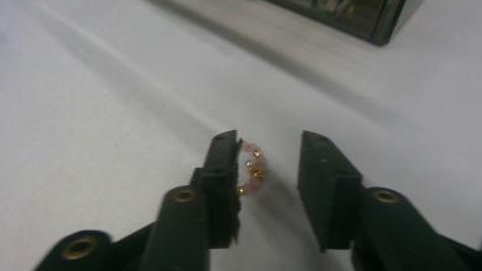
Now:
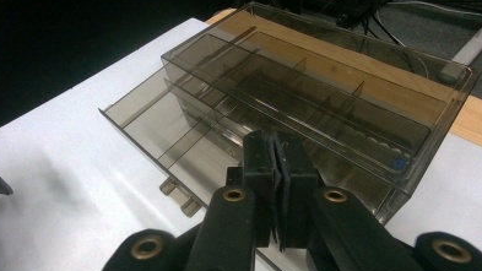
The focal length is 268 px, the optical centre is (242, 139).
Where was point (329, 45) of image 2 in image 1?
out of view
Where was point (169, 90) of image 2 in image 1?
out of view
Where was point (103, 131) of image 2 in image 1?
out of view
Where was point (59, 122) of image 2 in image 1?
out of view
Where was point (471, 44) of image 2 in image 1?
out of view
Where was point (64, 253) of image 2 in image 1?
out of view
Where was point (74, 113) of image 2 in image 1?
out of view
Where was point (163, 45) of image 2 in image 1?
out of view
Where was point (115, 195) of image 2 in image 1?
[37, 26]
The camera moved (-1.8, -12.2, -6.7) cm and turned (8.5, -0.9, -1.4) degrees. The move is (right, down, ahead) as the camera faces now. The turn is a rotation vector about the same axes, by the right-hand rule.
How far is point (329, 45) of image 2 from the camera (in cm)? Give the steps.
Match in image 1: out of view, so can't triangulate
Depth by eye ≈ 27.1 cm
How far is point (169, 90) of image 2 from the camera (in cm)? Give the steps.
Match in image 1: out of view, so can't triangulate
Depth by eye ≈ 27.1 cm
